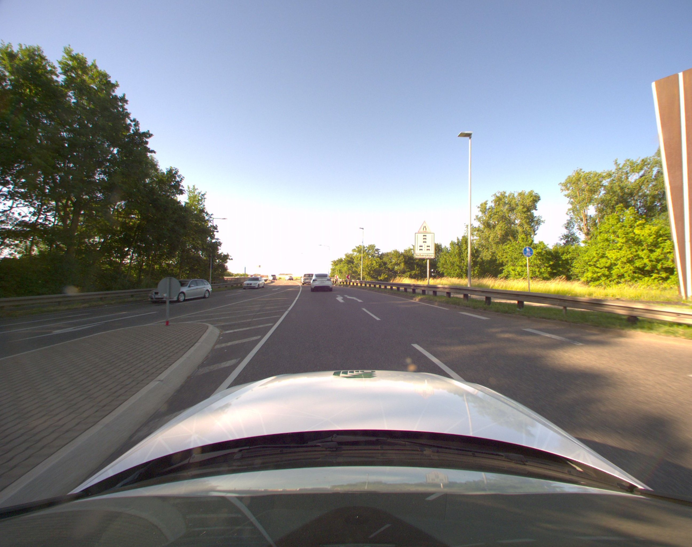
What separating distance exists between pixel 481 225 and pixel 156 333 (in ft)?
252

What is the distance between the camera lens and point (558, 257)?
4965 cm

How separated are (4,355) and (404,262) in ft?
183

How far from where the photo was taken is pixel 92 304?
13455 millimetres

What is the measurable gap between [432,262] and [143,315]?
2548 inches

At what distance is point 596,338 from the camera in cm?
560

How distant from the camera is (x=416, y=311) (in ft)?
32.7

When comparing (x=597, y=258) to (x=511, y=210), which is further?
(x=511, y=210)

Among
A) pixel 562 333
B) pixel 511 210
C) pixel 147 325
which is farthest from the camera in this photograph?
pixel 511 210

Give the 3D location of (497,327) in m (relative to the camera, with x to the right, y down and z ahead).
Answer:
(3.84, 1.45, 6.79)

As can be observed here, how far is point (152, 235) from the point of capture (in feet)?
60.4

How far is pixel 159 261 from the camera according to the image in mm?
27481

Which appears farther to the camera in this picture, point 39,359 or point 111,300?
point 111,300

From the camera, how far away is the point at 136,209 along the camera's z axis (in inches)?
649

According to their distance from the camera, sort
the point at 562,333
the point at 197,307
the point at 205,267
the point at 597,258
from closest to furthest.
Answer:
the point at 562,333
the point at 197,307
the point at 205,267
the point at 597,258

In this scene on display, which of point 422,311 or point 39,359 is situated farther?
point 422,311

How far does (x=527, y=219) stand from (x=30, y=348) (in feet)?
227

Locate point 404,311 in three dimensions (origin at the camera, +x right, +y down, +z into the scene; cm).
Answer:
(214, 153, 1026)

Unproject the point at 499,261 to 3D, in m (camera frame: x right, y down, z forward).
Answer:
(32.55, -2.33, 56.63)

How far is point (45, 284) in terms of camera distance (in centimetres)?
1496

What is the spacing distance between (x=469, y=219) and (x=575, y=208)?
225ft

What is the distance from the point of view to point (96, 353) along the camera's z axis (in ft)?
15.4

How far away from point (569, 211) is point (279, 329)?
78.8 m
